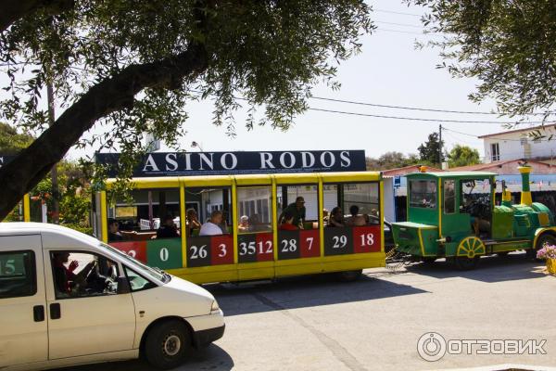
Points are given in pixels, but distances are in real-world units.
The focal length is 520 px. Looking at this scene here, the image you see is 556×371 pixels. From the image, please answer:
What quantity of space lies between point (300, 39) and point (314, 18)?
0.94 ft

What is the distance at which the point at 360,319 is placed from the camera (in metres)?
8.79

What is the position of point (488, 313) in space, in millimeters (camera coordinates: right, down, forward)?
(3609, 2197, 8875)

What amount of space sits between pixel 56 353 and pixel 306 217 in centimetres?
699

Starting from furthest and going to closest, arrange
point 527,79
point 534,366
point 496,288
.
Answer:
point 496,288
point 534,366
point 527,79

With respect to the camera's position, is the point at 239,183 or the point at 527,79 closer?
the point at 527,79

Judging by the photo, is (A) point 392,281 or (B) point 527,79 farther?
(A) point 392,281

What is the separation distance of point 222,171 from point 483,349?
10950 millimetres

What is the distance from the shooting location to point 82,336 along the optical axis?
608 centimetres

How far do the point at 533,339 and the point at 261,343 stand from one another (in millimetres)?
3828

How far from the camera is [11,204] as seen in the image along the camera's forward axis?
10.8 feet

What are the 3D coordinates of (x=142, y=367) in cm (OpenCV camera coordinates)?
(-176, 237, 673)

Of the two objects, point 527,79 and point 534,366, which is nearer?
point 527,79

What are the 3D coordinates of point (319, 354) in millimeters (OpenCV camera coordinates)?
(550, 2255, 6914)

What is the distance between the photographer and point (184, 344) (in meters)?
6.70

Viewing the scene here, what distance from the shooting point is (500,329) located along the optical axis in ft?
25.8

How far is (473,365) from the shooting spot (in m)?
6.35

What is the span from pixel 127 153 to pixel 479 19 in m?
3.65

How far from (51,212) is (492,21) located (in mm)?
15339

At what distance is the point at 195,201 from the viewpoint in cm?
1109

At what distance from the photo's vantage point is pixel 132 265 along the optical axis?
21.6ft

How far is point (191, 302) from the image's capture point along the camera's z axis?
673 cm

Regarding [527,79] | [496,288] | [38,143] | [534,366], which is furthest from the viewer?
[496,288]
